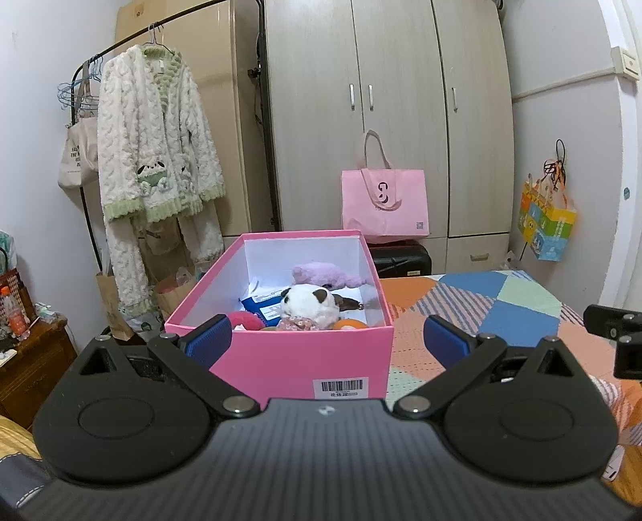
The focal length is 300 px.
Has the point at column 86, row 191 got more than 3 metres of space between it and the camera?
no
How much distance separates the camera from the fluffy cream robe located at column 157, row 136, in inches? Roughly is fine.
About 34 inches from the camera.
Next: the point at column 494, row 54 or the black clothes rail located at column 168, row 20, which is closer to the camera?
The black clothes rail located at column 168, row 20 is closer.
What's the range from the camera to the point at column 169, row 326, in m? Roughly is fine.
Estimated at 0.24 metres.
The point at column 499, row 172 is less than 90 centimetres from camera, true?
no
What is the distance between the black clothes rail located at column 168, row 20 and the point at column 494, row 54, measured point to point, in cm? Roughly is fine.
My estimate is 138 centimetres.
